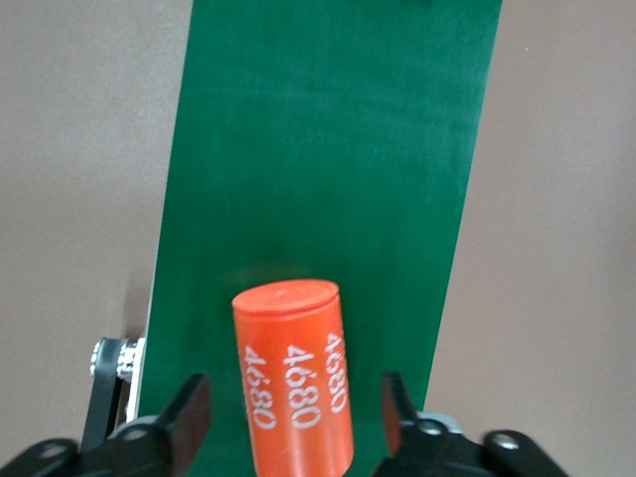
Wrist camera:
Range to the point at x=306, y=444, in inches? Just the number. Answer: 5.8
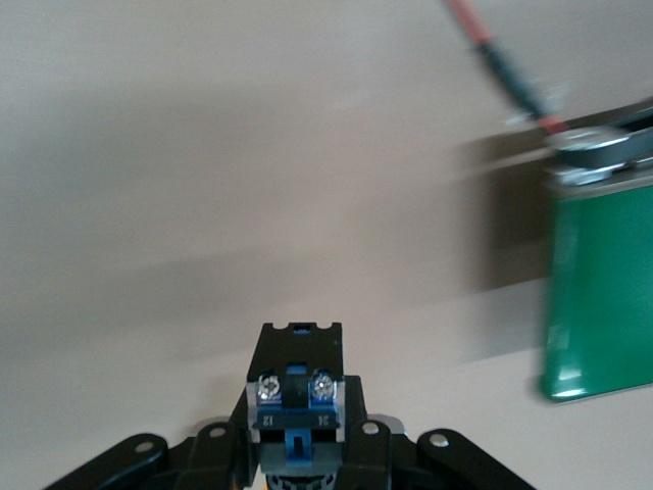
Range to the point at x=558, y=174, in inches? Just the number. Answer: 7.8
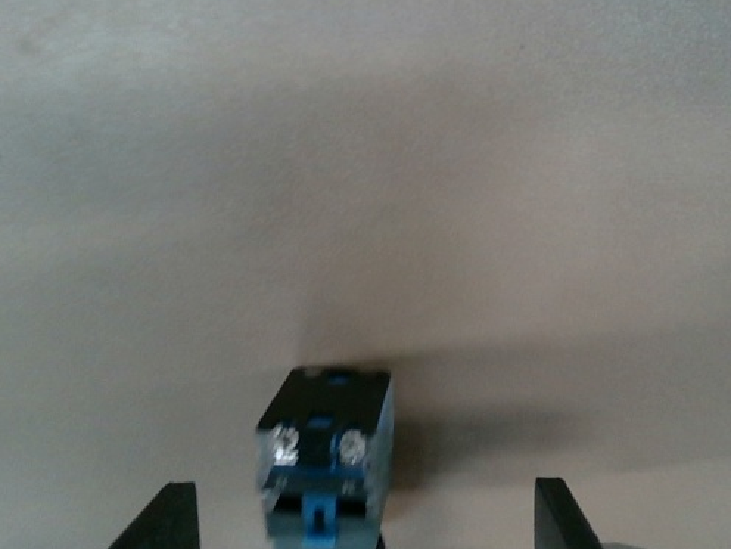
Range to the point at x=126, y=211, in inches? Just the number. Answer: 6.1
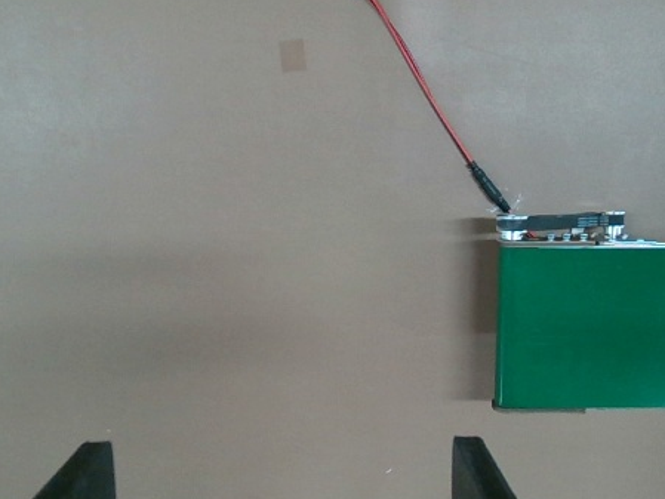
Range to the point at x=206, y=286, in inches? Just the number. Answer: 23.1
